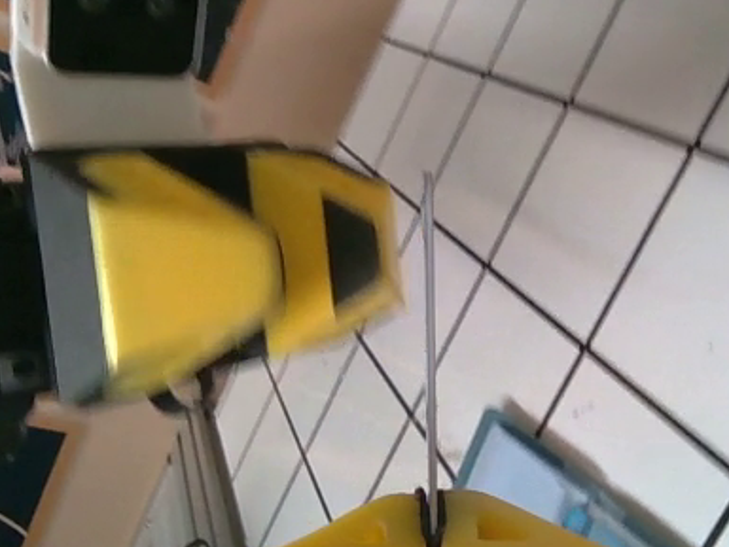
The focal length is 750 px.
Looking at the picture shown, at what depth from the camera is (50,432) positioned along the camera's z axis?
79.5cm

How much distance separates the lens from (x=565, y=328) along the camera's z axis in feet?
1.15

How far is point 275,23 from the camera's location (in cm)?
70.1

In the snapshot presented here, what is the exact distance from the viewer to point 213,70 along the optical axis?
0.70 metres

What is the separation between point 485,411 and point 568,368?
1.99 inches

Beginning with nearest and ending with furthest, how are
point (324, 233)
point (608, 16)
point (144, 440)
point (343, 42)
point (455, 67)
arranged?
point (324, 233), point (608, 16), point (455, 67), point (343, 42), point (144, 440)

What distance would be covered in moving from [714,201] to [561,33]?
0.17 meters

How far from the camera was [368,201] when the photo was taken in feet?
0.59

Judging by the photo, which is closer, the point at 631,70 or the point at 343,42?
the point at 631,70

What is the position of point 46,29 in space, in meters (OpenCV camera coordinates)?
(-0.080, -0.062, 0.194)

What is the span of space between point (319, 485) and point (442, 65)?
0.31 meters

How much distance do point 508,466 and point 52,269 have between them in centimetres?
23.0

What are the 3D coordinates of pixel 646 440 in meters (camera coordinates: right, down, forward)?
(0.112, 0.066, 0.289)

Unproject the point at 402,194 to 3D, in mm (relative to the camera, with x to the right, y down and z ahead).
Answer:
(28, -57, 538)

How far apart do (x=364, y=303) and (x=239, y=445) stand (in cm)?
52.6

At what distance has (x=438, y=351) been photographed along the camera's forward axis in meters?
0.44

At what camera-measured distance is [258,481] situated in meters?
0.61

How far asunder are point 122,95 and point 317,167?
0.192 ft

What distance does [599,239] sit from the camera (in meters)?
0.34

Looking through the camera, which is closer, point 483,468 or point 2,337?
point 2,337

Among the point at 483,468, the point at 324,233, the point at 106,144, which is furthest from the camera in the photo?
the point at 483,468

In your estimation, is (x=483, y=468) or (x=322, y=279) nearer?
(x=322, y=279)

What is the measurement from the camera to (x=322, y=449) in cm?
53.2
